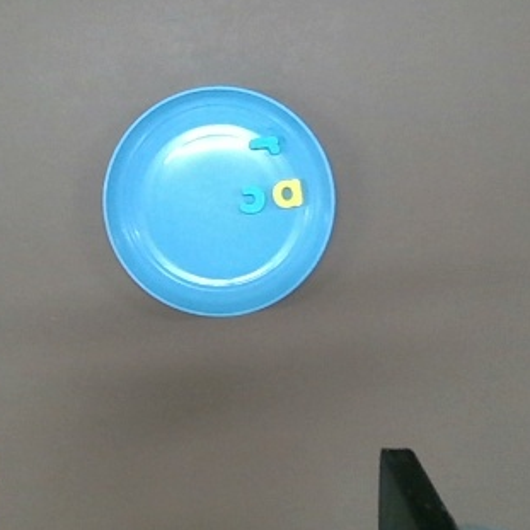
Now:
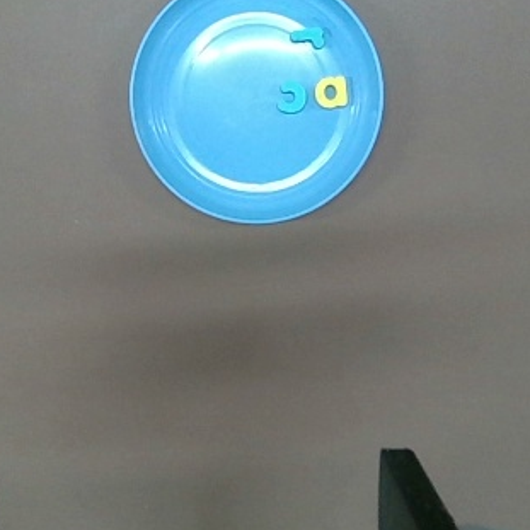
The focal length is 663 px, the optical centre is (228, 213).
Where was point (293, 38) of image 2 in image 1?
[252, 146]
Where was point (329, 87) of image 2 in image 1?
[286, 189]
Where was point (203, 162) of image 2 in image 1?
[173, 261]
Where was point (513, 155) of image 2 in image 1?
[454, 244]
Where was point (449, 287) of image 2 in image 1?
[404, 367]
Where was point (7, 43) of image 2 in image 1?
out of view
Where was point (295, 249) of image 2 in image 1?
[261, 338]
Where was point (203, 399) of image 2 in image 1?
[179, 485]
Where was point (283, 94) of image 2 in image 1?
[244, 196]
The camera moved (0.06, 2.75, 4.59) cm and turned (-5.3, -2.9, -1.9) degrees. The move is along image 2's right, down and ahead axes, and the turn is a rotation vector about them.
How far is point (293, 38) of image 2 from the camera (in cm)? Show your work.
Match in image 1: (252, 146)
Lens distortion: small
Without the rotation = (252, 146) rotated by (5.3, 2.9, 1.9) degrees = (290, 84)
Parallax in y = 84 - 38 = 46 px
Pixels from centre = 84 - 213 = -129 px
Depth = (focal length * move down - pixels from centre * move ahead) / parallax = (663 * 2.75 - (-129) * 4.59) / 46 = (1823.25 - (-592.11)) / 46 = 2415.36 / 46 = 52.5 cm
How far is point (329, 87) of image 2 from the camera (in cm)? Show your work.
Match in image 1: (286, 189)
Lens distortion: small
Without the rotation = (286, 189) rotated by (5.3, 2.9, 1.9) degrees = (322, 129)
Parallax in y = 129 - 87 = 42 px
Pixels from centre = 129 - 213 = -84 px
Depth = (focal length * move down - pixels from centre * move ahead) / parallax = (663 * 2.75 - (-84) * 4.59) / 42 = (1823.25 - (-385.56)) / 42 = 2208.81 / 42 = 52.6 cm
